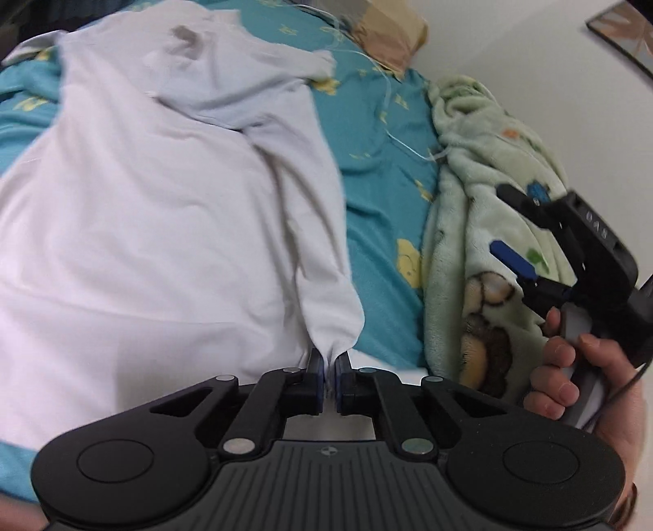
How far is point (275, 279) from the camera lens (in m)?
0.198

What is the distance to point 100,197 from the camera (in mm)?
159

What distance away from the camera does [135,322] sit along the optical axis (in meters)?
0.140

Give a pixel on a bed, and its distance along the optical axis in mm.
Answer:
(379, 172), 391 mm

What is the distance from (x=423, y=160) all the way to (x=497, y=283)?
30.5 centimetres

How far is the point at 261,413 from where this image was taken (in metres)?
0.074

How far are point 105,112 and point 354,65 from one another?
1.761ft

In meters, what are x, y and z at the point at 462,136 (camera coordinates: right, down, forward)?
(0.286, -0.320, 0.555)

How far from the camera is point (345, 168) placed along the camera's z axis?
328 mm

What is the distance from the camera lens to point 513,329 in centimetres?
27.2

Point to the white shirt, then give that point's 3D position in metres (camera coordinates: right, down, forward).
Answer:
(155,228), at (-0.118, -0.038, 0.180)

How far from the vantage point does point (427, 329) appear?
32.2 centimetres

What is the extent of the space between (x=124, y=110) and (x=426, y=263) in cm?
37.6

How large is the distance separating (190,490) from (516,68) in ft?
4.569

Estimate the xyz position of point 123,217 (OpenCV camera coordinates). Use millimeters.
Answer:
(-140, -46, 168)

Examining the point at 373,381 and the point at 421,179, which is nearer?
the point at 373,381

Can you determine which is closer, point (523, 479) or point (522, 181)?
point (523, 479)

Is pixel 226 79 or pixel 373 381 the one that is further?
pixel 226 79

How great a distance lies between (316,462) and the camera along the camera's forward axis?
0.057 meters
